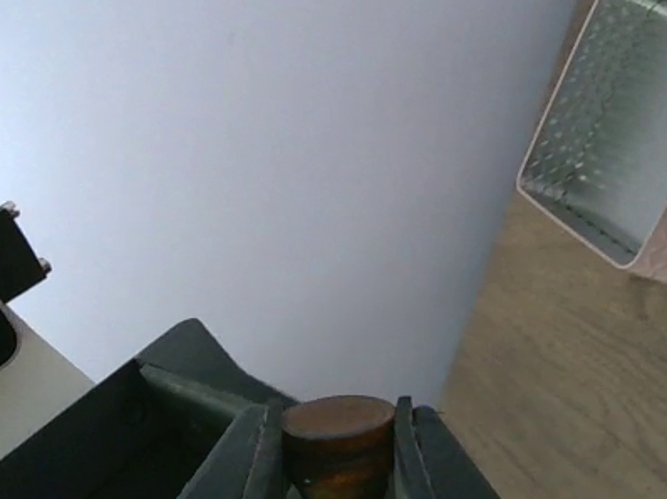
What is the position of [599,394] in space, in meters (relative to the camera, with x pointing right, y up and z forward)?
(0.178, -0.097, 0.445)

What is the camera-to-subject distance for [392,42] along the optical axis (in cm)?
64.8

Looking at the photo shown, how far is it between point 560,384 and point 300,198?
0.305 metres

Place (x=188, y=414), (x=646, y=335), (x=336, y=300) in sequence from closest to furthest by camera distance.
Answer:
(x=188, y=414), (x=646, y=335), (x=336, y=300)

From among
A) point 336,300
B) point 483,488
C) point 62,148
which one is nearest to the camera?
point 483,488

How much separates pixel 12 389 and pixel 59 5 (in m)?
0.514

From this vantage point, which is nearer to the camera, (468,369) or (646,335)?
(646,335)

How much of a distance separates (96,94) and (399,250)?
339 mm

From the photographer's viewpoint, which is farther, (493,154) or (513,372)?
(493,154)

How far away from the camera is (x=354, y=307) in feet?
2.285

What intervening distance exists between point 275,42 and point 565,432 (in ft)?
1.400

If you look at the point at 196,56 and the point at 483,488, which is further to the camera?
the point at 196,56

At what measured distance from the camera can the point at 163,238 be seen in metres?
0.643

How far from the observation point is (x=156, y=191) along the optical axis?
0.632 meters

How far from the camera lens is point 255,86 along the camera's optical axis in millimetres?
630

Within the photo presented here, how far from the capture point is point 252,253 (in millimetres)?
664

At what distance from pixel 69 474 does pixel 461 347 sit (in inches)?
20.83

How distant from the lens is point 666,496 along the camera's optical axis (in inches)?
14.62

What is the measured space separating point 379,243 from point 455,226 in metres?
0.084

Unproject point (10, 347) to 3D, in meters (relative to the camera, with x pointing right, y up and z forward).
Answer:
(-0.083, -0.025, 0.167)

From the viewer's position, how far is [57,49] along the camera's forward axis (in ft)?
1.923

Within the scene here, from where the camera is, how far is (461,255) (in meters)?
0.708

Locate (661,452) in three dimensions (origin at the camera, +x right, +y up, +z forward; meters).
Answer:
(0.188, -0.116, 0.383)
